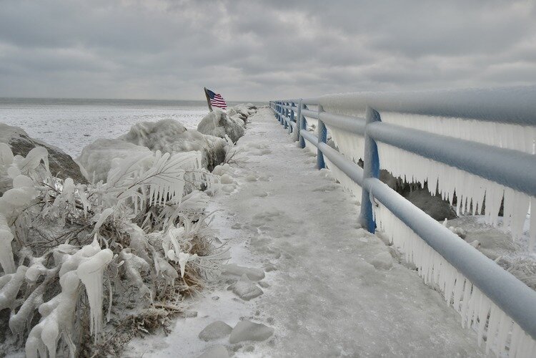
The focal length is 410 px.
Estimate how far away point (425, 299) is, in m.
2.73
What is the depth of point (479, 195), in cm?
225.2
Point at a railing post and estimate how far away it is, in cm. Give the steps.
Position in the image: (369, 172)
Edge pixels: (367, 229), (371, 109)
Size in pixels = sqrt((371 - 367)**2 + (229 - 109)**2) = 120 px
Real size ~ 105.6 cm
Distance from the camera = focal length * real size / size in pixels = 410 * 105.6 / 120 = 360.8 cm
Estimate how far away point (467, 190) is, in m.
2.33
